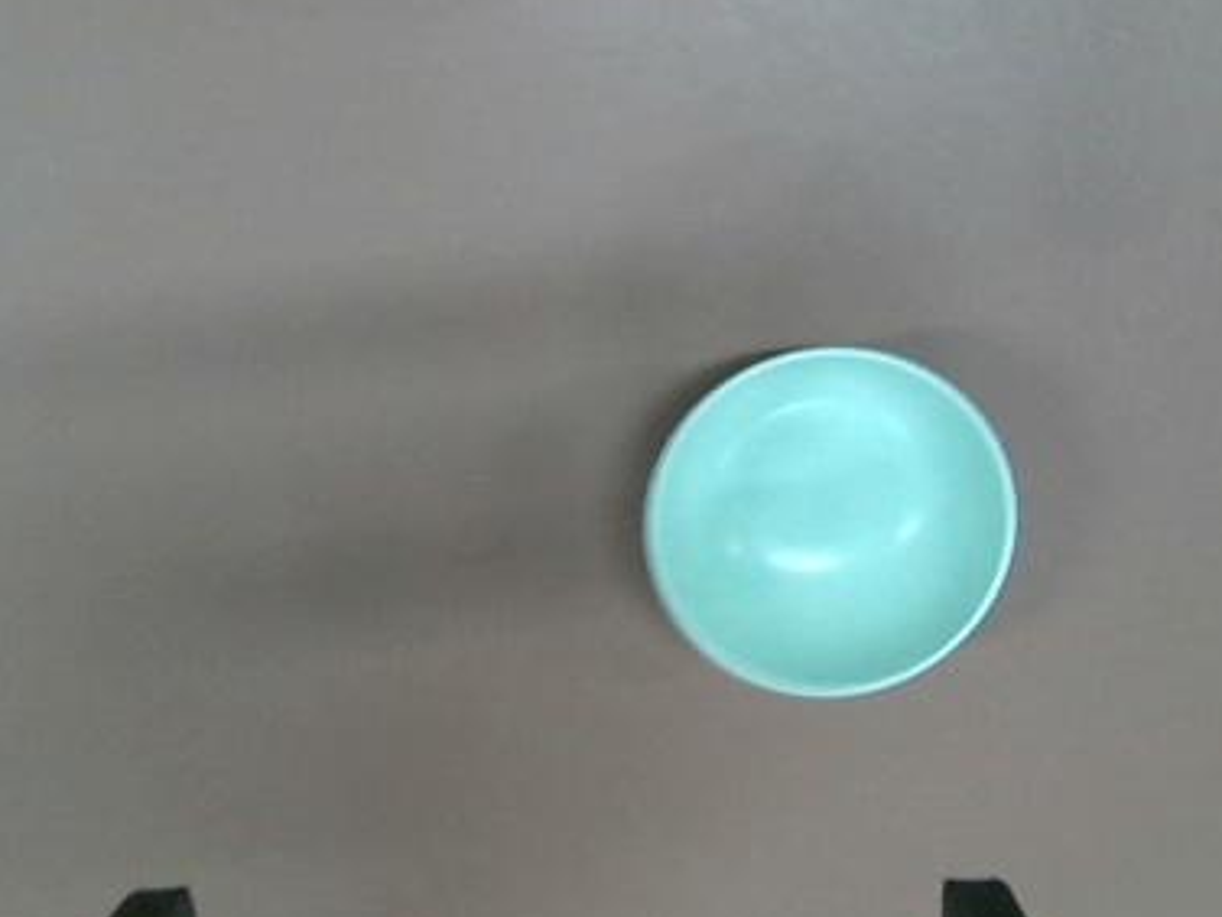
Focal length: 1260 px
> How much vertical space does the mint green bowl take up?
3.4 centimetres.
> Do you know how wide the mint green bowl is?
14.0 centimetres.
